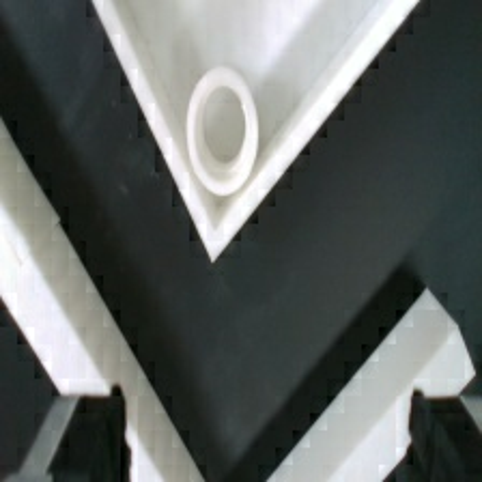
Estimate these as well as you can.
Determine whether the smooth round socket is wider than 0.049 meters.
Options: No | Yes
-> No
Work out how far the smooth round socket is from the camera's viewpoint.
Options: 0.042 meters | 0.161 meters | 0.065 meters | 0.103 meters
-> 0.161 meters
